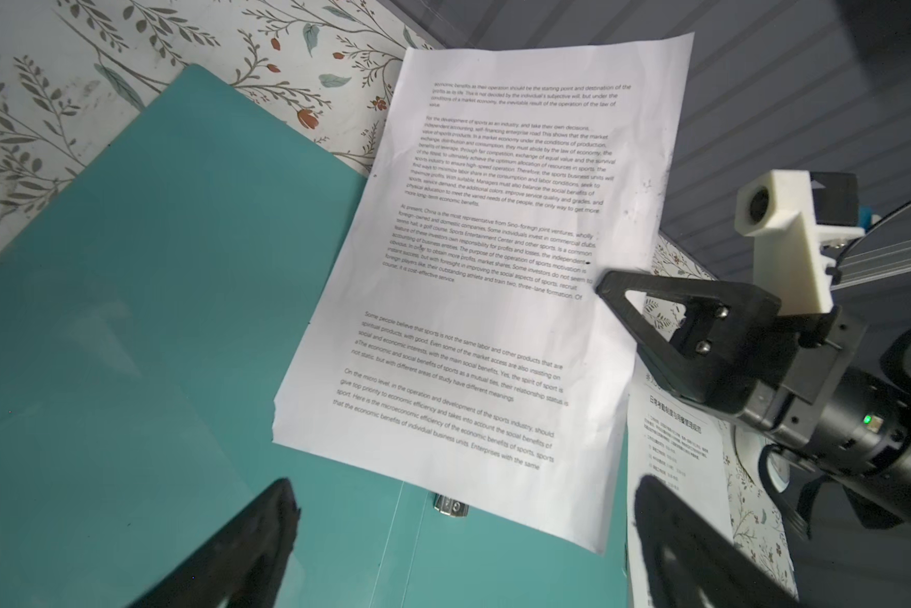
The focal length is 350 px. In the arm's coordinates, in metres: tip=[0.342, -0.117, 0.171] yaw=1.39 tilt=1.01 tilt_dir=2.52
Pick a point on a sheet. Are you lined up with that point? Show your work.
Sheet: pixel (458, 374)
Where the gripper would land, going straight down: (317, 478)
Offset right in the image ≈ 0.063 m
Offset up in the image ≈ 0.056 m
Image right, in the arm's axes = (cos(yaw), sin(yaw)) = (cos(1.39), sin(1.39)) = (0.180, 0.984)
Image up, in the arm's axes = (-sin(yaw), cos(yaw)) = (-0.984, 0.180)
Move = offset right * image right + offset up * image up = 0.063 * (0.180, 0.984) + 0.056 * (-0.984, 0.180) = (-0.044, 0.072) m
Target = tip + move = (0.342, -0.117) + (-0.044, 0.072) = (0.298, -0.045) m
Distance to move = sqrt((-0.044)^2 + 0.072^2) = 0.084 m
Lined up (within 0.02 m)? 0.084 >= 0.02, so no
